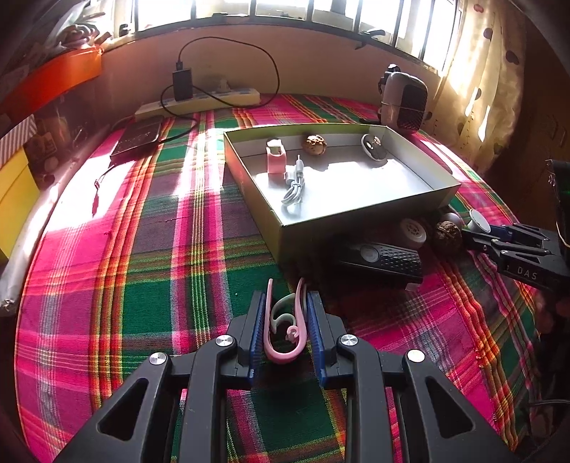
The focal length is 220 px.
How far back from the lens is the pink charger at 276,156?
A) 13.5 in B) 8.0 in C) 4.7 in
B) 8.0 in
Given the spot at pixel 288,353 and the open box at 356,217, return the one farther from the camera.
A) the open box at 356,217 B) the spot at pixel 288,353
A) the open box at 356,217
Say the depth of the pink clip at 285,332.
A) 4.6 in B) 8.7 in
A) 4.6 in
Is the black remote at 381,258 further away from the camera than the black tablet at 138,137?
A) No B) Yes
A) No
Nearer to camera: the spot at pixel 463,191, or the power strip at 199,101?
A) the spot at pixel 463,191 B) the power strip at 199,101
A) the spot at pixel 463,191
